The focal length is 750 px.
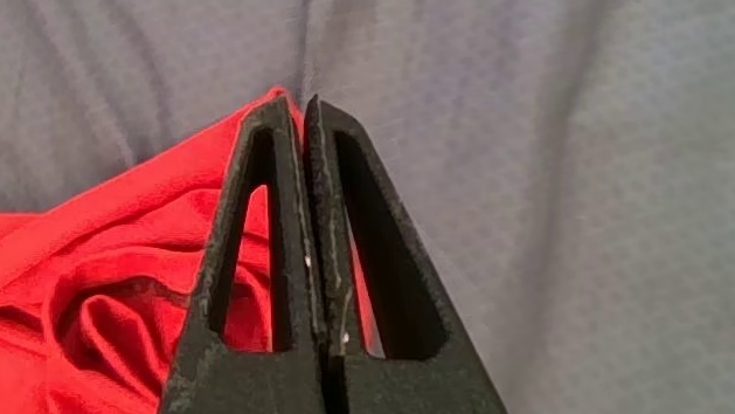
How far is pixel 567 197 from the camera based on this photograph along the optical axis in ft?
1.119

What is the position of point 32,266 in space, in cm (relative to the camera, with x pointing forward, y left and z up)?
(30.6, 14.3, -2.6)

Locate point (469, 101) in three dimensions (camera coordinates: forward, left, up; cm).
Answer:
(34.7, -4.3, 4.8)

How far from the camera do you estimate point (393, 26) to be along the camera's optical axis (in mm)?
353

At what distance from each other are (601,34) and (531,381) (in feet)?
0.508

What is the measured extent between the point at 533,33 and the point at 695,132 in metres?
0.079

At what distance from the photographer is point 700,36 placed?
0.354 meters

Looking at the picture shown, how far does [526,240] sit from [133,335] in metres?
0.168

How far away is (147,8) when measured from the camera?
35.8 centimetres

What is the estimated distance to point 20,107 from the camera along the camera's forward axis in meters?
0.350

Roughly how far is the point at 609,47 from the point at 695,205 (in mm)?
76

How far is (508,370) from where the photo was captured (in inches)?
12.91

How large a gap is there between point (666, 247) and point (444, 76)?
4.51 inches

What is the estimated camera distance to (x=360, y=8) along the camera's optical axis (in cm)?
35.4

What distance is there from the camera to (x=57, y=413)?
0.296 meters

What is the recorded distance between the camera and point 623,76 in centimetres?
35.2

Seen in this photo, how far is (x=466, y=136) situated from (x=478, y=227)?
4.1cm

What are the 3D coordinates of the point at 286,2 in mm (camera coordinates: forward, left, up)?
(357, 40, 98)
